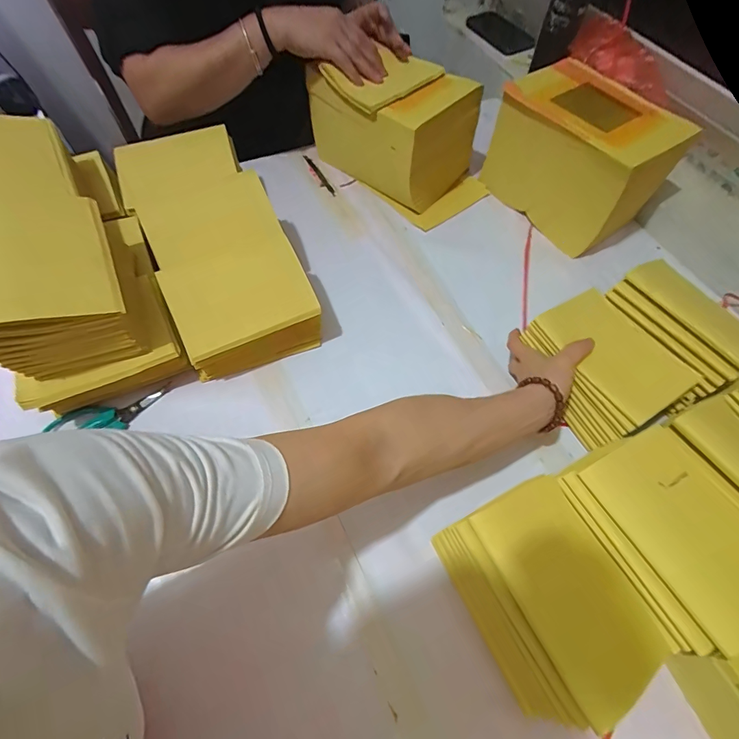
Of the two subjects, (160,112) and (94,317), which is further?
(160,112)

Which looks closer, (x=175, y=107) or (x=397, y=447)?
(x=397, y=447)

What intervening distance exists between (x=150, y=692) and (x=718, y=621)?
50.9 cm

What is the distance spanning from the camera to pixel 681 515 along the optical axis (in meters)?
0.365

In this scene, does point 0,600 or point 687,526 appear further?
point 687,526

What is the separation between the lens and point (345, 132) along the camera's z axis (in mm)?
686

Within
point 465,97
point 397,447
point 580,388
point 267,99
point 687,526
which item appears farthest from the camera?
point 267,99

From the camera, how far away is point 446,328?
70.0 centimetres

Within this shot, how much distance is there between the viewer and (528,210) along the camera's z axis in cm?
68.8

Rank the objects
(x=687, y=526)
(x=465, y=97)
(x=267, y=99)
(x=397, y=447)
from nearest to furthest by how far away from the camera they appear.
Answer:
(x=397, y=447), (x=687, y=526), (x=465, y=97), (x=267, y=99)

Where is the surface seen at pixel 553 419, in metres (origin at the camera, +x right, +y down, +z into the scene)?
(0.193, 0.052, 0.417)

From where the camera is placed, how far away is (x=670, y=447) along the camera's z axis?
1.266 feet

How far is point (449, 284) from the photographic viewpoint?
693mm

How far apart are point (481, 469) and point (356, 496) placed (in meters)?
0.234

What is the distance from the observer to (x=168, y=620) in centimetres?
40.2

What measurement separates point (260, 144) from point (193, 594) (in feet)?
2.407

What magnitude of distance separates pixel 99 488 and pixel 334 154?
0.727m

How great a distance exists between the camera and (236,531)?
22.3cm

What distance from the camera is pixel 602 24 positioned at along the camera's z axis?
2.278ft

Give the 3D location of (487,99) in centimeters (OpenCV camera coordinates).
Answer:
(27.2, -62.6, 92.3)

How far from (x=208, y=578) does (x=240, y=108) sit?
0.709m

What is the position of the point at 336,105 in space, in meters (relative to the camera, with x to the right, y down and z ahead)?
(-0.053, -0.430, 0.649)
